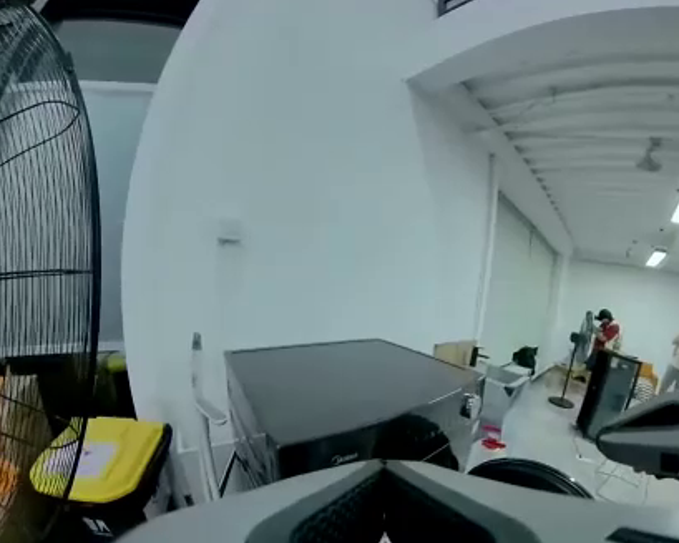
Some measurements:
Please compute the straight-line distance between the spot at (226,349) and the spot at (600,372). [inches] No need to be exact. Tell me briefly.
Estimated: 141 in.
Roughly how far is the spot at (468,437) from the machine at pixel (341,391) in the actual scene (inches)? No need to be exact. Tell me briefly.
roughly 17 in
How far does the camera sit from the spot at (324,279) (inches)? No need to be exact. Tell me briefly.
That's 47 in.
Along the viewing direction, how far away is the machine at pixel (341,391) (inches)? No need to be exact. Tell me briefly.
Maybe 19 in.
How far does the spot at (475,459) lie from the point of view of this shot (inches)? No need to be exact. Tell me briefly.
34 in.
